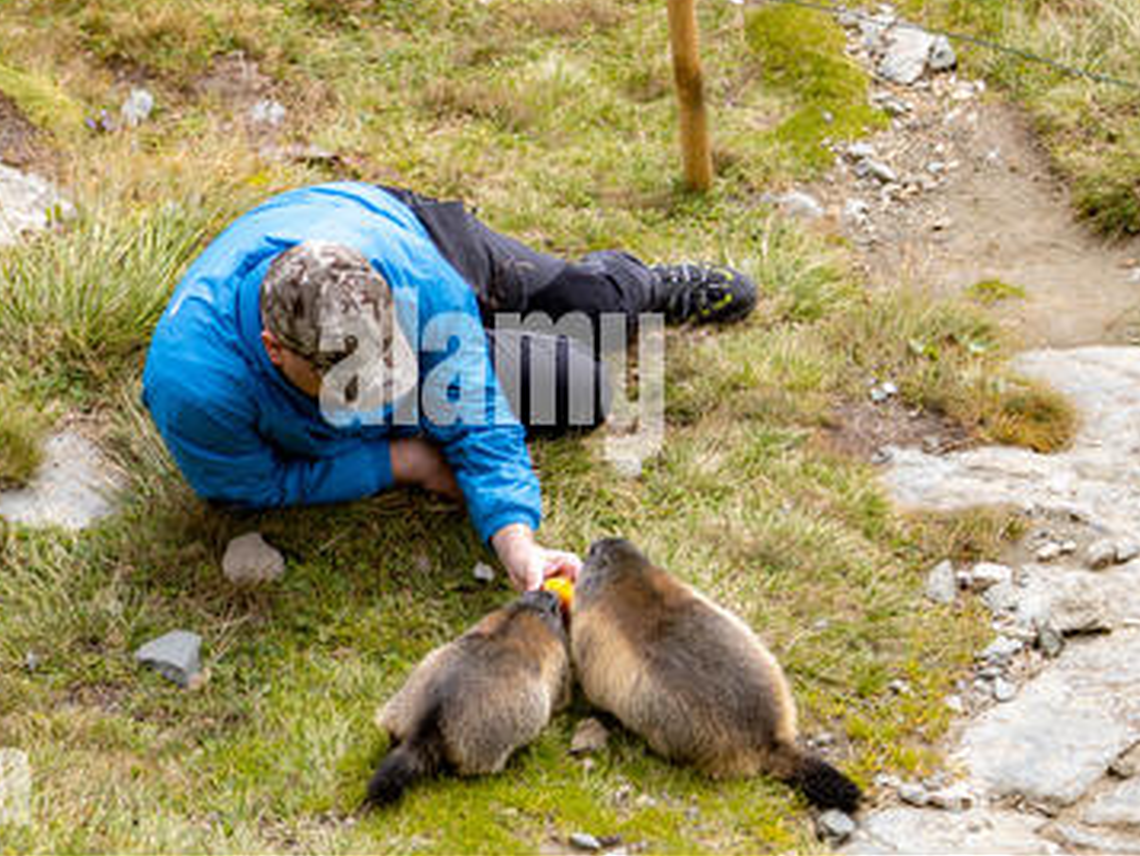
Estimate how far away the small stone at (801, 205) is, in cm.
719.5
